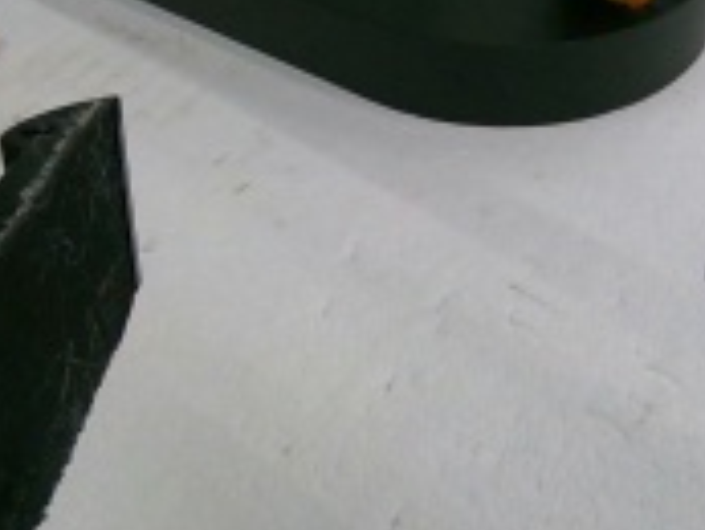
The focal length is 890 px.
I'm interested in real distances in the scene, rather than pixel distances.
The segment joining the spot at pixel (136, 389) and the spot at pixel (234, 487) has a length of 36 millimeters.
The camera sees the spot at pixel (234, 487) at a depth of 193 millimeters.
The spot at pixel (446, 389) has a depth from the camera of 206 millimeters.
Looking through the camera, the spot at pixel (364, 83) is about 276 millimeters away.
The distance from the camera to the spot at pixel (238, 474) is 195 millimeters.
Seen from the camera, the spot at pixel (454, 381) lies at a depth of 208 millimeters.
